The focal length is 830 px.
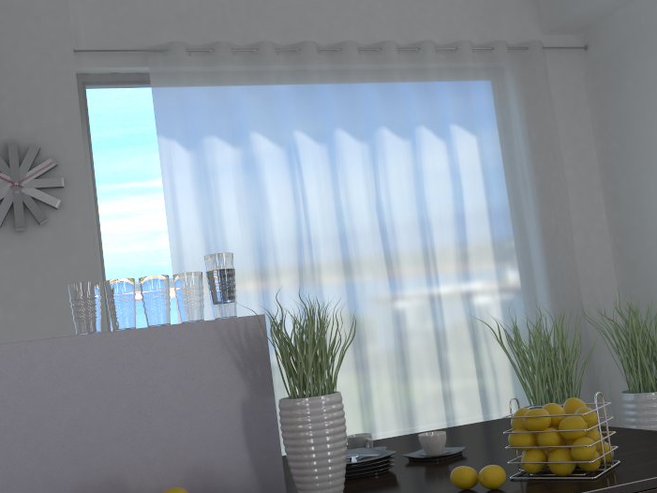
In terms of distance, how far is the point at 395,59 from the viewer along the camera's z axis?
5.53 meters

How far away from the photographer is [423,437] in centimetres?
232

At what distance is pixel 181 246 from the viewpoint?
495 centimetres

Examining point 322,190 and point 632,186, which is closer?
point 322,190

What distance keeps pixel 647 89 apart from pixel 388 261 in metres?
2.07

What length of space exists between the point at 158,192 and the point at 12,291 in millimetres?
1091

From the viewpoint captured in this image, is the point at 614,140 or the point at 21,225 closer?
the point at 21,225

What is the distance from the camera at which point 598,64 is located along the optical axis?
600 centimetres

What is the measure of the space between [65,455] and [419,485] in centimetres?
81

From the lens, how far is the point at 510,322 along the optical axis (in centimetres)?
516

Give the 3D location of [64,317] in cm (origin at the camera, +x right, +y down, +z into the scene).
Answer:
(-146, 39, 457)

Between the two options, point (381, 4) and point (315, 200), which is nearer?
point (315, 200)

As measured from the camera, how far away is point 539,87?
5885 mm

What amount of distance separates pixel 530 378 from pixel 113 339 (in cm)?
369

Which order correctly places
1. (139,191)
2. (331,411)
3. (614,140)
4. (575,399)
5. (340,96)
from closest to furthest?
(331,411), (575,399), (139,191), (340,96), (614,140)

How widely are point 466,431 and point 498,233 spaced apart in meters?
2.99

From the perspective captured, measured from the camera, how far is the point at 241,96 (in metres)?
5.20

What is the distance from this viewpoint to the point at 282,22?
5.43 m

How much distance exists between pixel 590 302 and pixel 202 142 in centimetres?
293

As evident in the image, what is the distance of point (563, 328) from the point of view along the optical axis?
17.4 ft

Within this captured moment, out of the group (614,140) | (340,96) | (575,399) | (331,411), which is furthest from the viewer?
(614,140)

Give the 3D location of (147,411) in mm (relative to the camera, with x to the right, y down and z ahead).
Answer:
(-409, 374, 1862)

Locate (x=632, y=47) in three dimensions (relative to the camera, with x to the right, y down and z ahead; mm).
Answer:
(2039, -1336, 5670)
